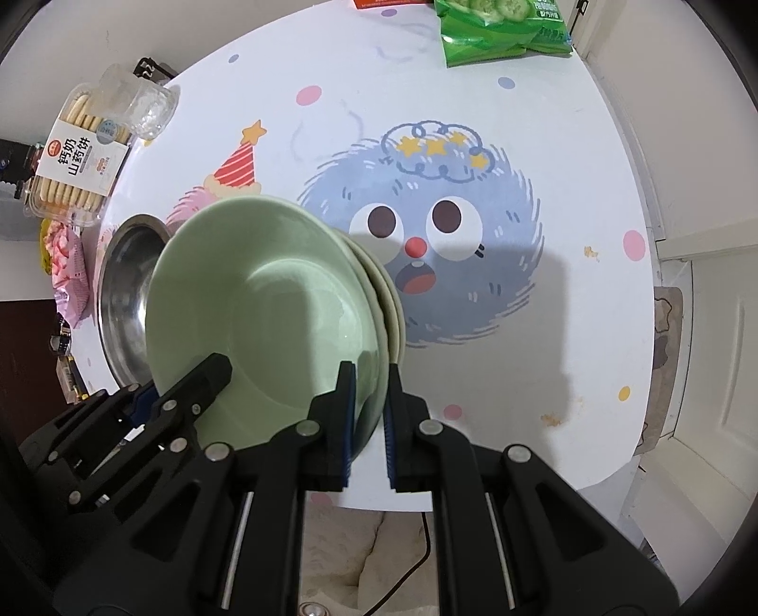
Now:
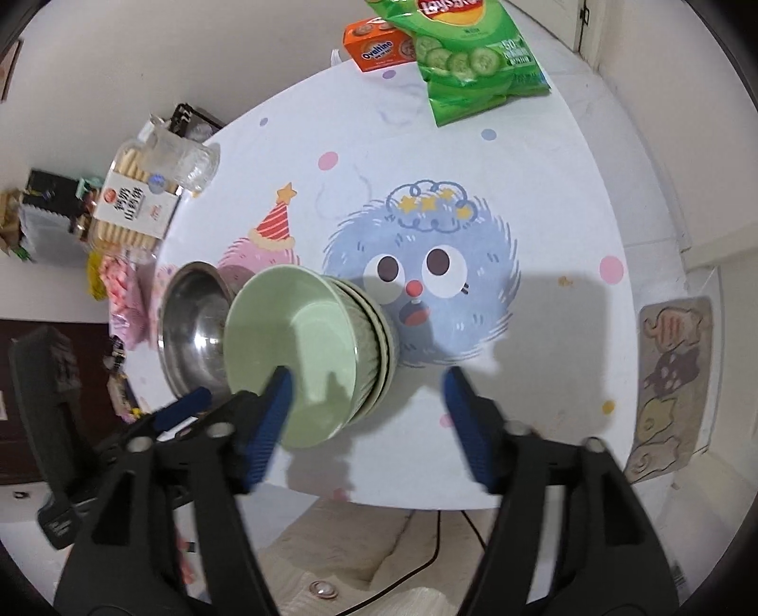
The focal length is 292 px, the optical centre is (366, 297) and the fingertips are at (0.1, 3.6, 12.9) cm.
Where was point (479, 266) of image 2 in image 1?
[497, 225]
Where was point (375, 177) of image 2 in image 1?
[368, 114]
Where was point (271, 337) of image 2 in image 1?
[217, 296]
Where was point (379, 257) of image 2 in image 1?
[371, 207]
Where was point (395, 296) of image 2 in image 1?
[391, 256]
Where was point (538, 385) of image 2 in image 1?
[559, 369]
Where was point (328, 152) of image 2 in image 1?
[310, 86]
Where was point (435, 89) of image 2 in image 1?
[451, 25]
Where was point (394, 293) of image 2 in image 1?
[389, 252]
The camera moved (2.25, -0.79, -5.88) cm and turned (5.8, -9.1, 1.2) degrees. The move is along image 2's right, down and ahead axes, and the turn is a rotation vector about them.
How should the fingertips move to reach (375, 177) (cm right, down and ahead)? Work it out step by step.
Same point in image 1: (368, 114)
Lens distortion: large, but it mostly cancels out here
Without the rotation = (368, 114) rotated by (-5.8, 9.1, -1.2) degrees = (410, 150)
Shift in x = 410 - 375 = 35 px
Pixels from centre = 410 - 366 = 44 px
Depth = (focal length × move right - pixels from centre × move ahead) / shift = (292 × 2.25 - 44 × (-5.88)) / 35 = (657 - (-258.72)) / 35 = 915.72 / 35 = 26.2 cm
Right of the camera ≈ 0.8 cm
Down from the camera ≈ -11.4 cm
Offset = (right, down, depth) - fingertips = (0.8, -11.4, 26.2) - (0.1, 3.6, 12.9) = (0.7, -15.0, 13.3) cm
Would the fingertips close on that exact spot? no
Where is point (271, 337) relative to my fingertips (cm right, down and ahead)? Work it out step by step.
Same point in image 1: (217, 296)
Lens distortion: too large to triangulate
Depth ≈ 22.0 cm
Right of the camera ≈ -7.6 cm
Down from the camera ≈ 3.2 cm
Offset = (right, down, depth) - fingertips = (-7.6, 3.2, 22.0) - (0.1, 3.6, 12.9) = (-7.7, -0.4, 9.1) cm
Would the fingertips close on that exact spot? no
